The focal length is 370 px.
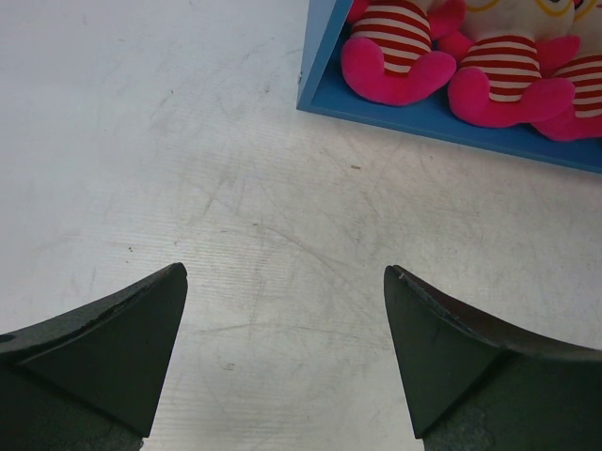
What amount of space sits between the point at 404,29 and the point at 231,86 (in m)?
0.18

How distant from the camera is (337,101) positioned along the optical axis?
0.39 m

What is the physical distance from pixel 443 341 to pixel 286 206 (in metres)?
0.28

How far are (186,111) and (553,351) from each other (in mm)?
367

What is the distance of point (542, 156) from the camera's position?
431 millimetres

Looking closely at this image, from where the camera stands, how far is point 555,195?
43.4 centimetres

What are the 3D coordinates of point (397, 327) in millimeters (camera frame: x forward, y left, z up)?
(132, -35, -35)

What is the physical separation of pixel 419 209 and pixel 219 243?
8.29 inches

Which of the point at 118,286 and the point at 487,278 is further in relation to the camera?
the point at 487,278

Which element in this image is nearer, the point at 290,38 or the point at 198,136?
the point at 198,136

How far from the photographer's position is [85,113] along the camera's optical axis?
0.35 meters

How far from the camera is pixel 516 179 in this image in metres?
0.43

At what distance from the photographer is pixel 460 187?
41.0 cm

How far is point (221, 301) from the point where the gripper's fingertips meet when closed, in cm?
20.2

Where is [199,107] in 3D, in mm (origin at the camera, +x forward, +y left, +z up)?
(370, 99, 123)

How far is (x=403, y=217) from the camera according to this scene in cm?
38.8

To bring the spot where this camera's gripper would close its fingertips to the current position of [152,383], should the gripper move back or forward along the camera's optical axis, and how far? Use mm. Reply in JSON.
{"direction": "back", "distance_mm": 33}

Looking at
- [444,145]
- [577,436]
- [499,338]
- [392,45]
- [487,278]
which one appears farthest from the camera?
[444,145]

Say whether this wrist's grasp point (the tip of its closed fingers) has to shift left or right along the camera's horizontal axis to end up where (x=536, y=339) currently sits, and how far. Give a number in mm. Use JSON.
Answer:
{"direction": "right", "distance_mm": 55}

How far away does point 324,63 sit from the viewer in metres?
0.32

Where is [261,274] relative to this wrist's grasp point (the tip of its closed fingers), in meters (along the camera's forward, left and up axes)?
(0.197, 0.030, -0.025)

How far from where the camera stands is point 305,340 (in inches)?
13.44

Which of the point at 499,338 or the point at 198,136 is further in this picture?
the point at 198,136

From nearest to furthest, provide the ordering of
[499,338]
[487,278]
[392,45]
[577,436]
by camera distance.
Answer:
[577,436] < [499,338] < [392,45] < [487,278]

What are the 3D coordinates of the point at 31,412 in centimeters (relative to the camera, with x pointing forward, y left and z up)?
(6.5, 4.7, -3.2)

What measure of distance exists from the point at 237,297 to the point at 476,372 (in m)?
0.28

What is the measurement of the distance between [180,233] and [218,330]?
0.311 ft
